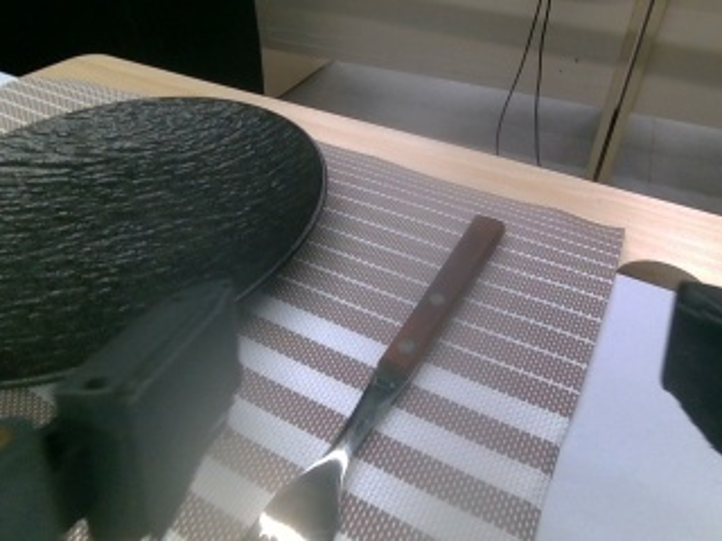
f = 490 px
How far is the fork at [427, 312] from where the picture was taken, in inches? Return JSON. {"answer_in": 8.0}
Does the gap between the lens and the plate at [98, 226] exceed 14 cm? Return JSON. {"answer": true}
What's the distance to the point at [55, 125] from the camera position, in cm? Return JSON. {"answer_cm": 30.2}
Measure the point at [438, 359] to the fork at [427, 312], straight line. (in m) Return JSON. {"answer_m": 0.023}
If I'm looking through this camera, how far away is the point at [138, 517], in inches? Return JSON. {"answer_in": 2.6}
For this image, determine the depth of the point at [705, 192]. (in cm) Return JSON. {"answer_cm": 104.5}
